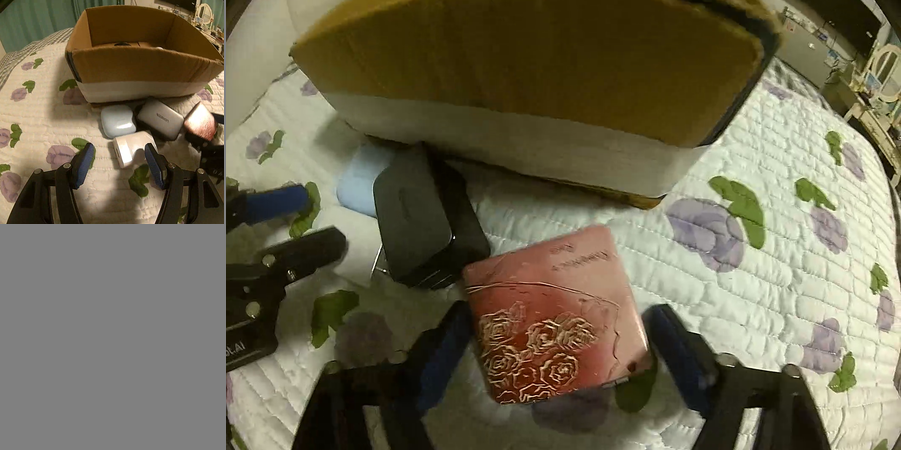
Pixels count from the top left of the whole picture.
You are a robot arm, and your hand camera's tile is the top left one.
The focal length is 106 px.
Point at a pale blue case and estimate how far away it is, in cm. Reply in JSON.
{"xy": [117, 121], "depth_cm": 13.9}
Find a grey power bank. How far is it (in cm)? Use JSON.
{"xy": [160, 118], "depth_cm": 13.1}
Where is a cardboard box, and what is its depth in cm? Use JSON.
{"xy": [140, 69], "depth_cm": 9.0}
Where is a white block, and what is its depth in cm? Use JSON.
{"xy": [131, 150], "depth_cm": 12.3}
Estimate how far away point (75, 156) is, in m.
0.089
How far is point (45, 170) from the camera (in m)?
0.099
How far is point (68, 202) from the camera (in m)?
0.041
